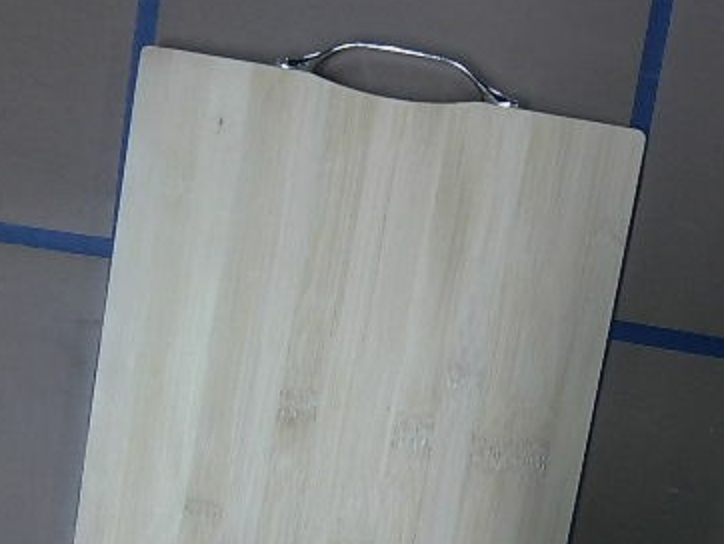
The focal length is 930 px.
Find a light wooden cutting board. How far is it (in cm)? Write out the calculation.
Pixel: (365, 283)
Endpoints: (96, 375), (581, 461)
Apparent size = sqrt((581 - 96)^2 + (461 - 375)^2) = 493 px
Actual size: about 24.4 cm
Depth = focal length * actual size / apparent size = 930 * 24.4 / 493 = 46.0 cm
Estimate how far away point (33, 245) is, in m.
0.463
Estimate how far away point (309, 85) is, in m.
0.442
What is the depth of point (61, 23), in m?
0.450
